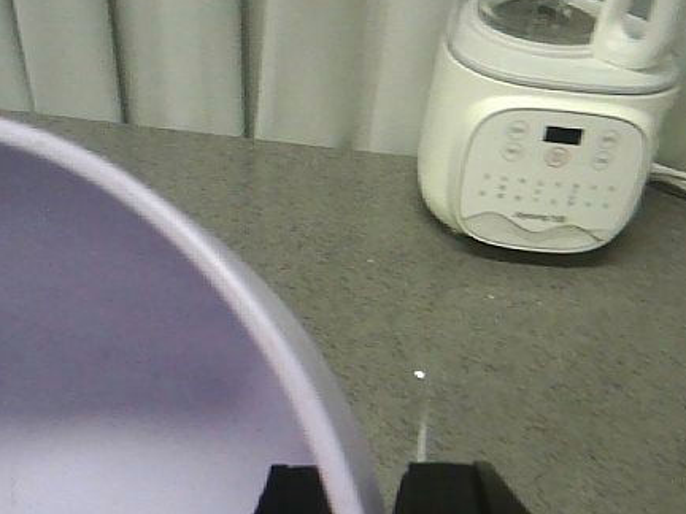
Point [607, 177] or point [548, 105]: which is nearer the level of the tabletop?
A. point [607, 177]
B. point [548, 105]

A

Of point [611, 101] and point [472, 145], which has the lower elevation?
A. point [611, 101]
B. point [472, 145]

B

